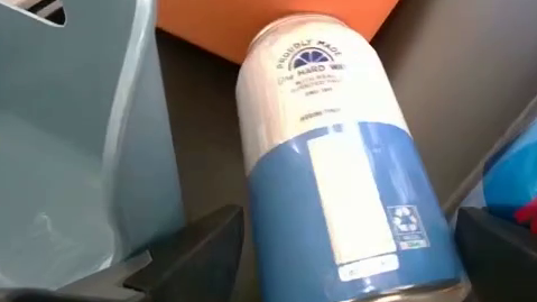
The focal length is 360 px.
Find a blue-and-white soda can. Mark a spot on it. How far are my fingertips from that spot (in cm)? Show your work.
Where the fingertips would meet: at (352, 224), depth ≈ 11.0 cm
Blue-and-white soda can: at (363, 286), depth ≈ 9.0 cm
Ahead = object depth − fingertip depth = 9.0 − 11.0 = -2.0 cm
Right of the fingertips ≈ 0.1 cm
Down from the fingertips ≈ 1.2 cm
Distance = √(ahead² + right² + down²) = √((-2.0)² + 0.1² + 1.2²) = 2.3 cm
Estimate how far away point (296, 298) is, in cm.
9.4
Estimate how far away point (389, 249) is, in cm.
9.4
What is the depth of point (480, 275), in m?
0.09
